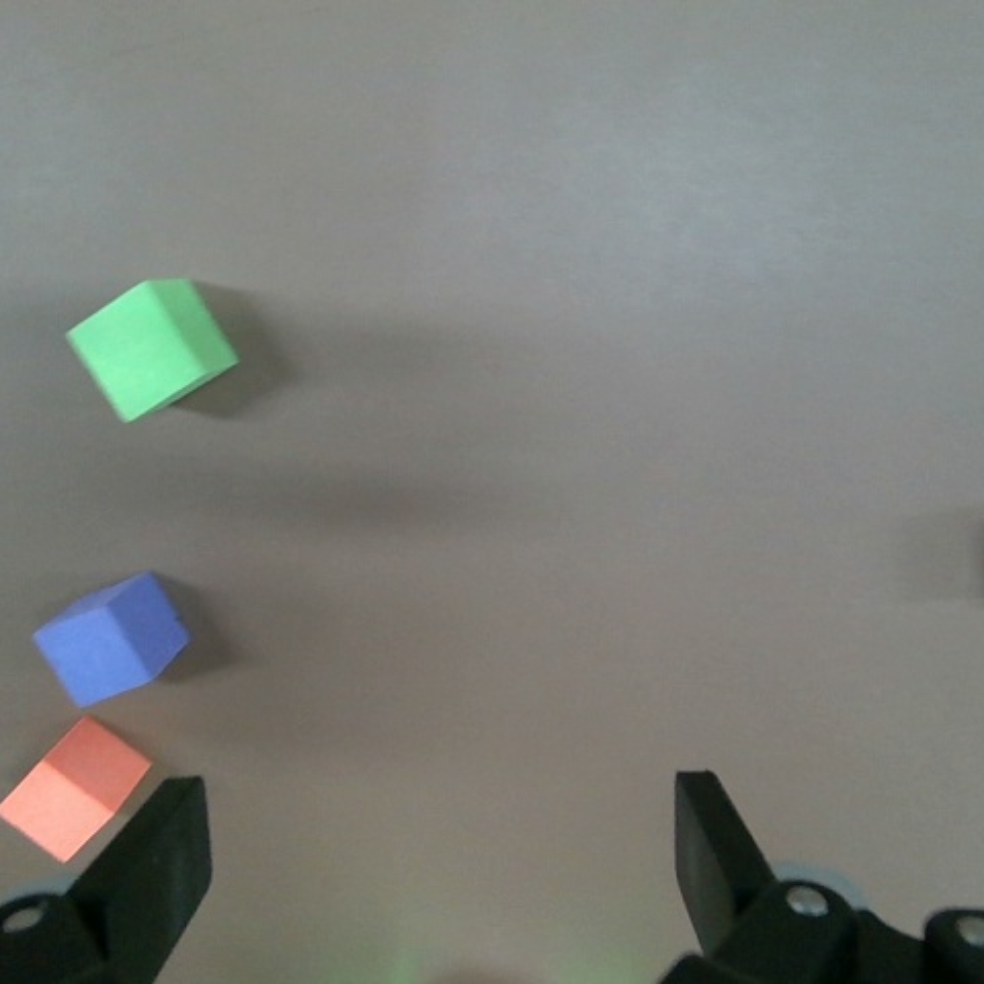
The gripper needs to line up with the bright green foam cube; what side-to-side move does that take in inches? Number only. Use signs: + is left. 7.1
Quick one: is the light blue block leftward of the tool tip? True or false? true
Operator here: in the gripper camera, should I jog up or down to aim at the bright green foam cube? up
